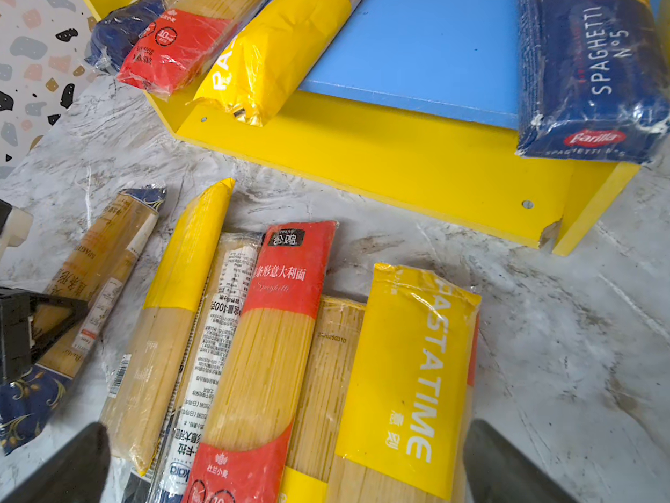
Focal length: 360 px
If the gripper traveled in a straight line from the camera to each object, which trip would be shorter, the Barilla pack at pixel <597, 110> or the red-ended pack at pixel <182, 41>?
The Barilla pack
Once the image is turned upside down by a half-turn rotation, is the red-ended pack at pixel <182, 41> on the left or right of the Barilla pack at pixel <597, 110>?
Right
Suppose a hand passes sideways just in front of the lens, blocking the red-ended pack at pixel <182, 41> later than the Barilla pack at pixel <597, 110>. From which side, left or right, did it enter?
Right
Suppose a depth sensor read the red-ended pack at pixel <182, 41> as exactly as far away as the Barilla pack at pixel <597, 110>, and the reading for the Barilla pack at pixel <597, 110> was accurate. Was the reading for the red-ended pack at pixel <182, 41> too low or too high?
Too low
